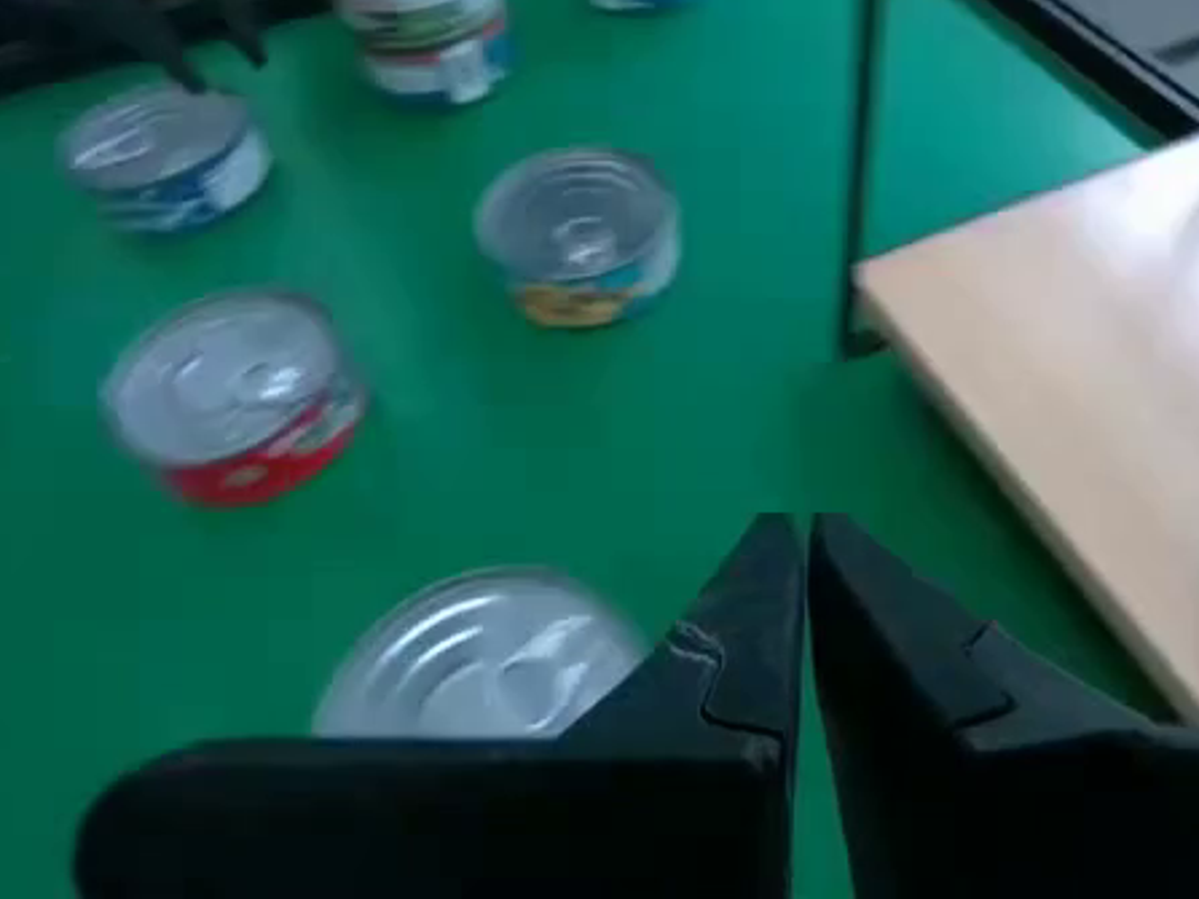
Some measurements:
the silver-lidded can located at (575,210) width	8.3 cm
